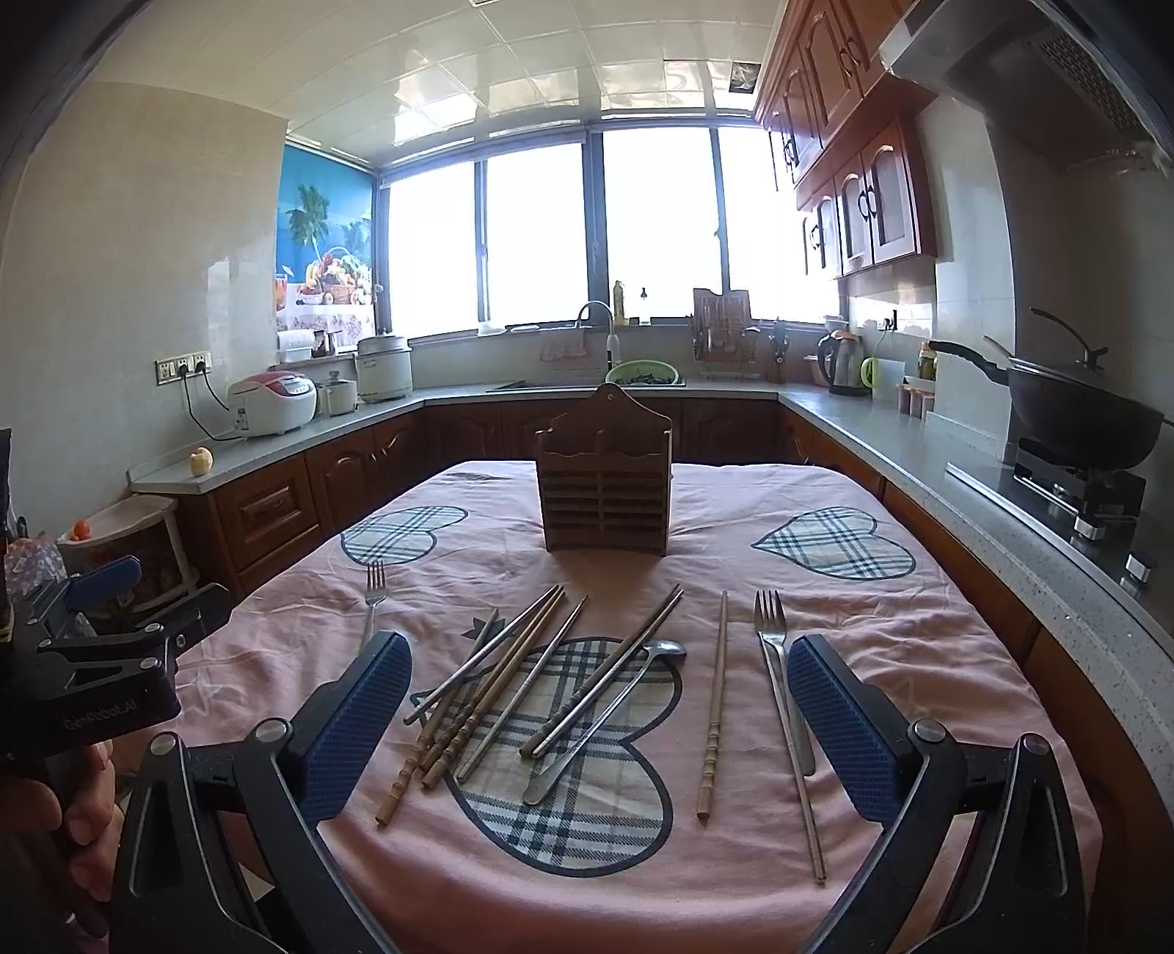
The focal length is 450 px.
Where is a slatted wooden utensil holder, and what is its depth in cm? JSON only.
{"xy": [604, 481], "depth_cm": 49.6}
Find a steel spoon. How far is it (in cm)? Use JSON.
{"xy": [664, 649], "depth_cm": 33.6}
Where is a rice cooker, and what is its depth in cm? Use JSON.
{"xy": [274, 401], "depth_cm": 118.2}
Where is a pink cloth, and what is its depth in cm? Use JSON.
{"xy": [918, 632], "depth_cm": 31.0}
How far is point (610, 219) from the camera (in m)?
2.083
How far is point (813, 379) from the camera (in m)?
1.895
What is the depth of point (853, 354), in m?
1.473
